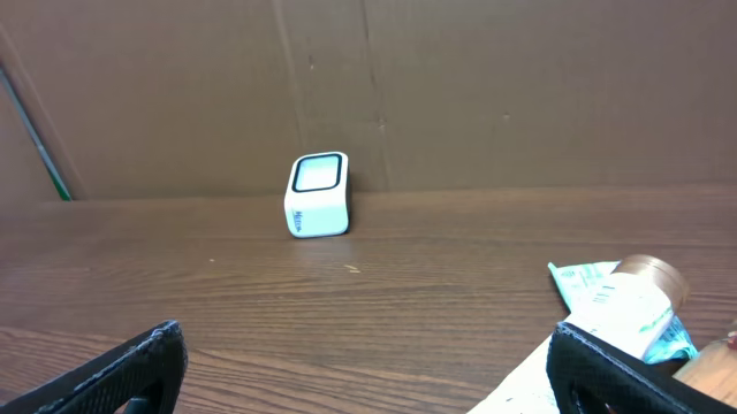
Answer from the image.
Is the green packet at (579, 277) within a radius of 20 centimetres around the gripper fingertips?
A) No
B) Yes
A)
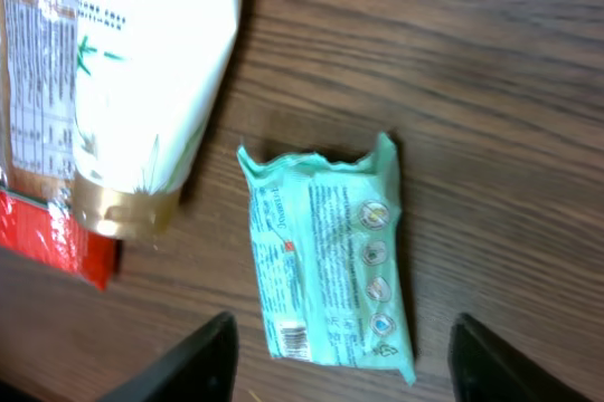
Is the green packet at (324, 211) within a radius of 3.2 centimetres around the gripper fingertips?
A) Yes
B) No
B)
